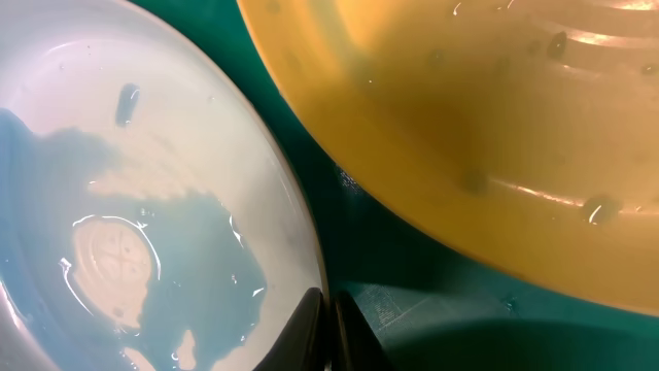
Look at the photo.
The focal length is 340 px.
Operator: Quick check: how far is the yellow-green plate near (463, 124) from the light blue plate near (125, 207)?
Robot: 11.6 cm
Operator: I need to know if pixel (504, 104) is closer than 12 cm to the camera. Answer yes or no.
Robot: Yes
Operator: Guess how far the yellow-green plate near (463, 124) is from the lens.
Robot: 8.3 cm
